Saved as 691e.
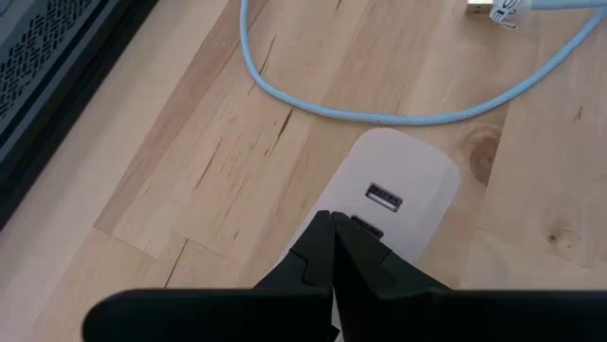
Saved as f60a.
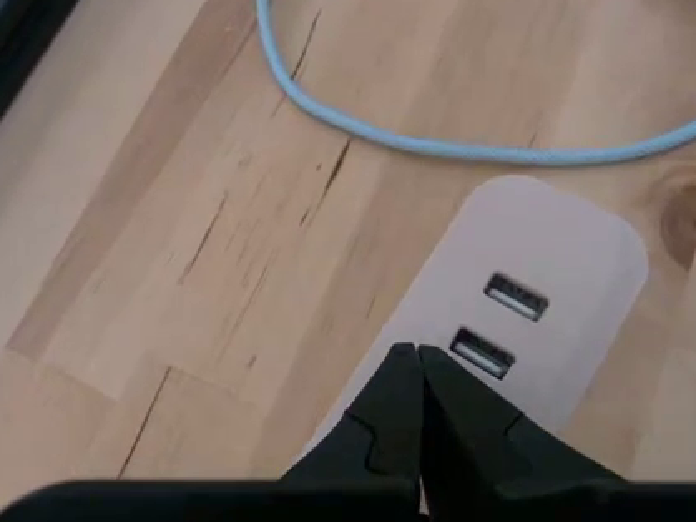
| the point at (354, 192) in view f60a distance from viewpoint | 15.5 cm |
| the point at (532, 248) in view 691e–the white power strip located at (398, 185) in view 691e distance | 5.7 cm |
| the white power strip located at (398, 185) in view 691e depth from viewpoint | 13.8 cm |
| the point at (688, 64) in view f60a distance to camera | 14.6 cm |
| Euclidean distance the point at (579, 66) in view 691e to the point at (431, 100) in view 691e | 7.0 cm |
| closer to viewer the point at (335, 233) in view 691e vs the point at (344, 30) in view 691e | The point at (335, 233) in view 691e |
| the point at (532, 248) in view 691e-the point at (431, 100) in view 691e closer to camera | The point at (532, 248) in view 691e |
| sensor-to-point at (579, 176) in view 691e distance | 12.8 cm |
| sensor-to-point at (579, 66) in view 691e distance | 14.3 cm |
